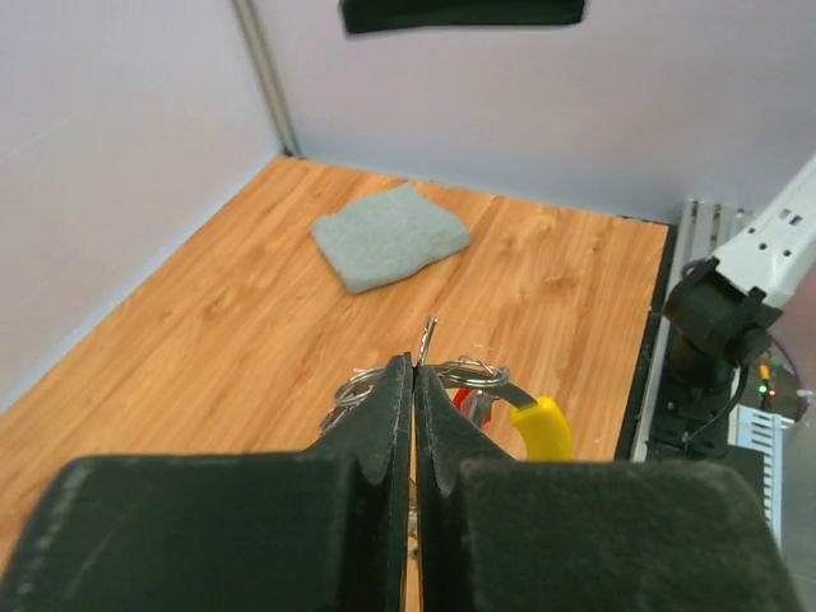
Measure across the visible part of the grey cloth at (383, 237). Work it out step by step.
True size ≈ 19.0 cm
Edge pixels: (328, 263), (443, 209)
Apparent size = √((443 − 328)² + (263 − 209)²) = 127 px
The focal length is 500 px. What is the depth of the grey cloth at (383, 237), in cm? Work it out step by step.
Depth = focal length × true size / apparent size = 500 × 19.0 / 127 = 74.8 cm
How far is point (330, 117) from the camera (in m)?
0.91
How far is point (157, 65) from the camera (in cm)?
71.1
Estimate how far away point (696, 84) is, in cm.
62.5
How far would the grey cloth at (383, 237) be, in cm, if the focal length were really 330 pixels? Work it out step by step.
Depth = focal length × true size / apparent size = 330 × 19.0 / 127 = 49.4 cm
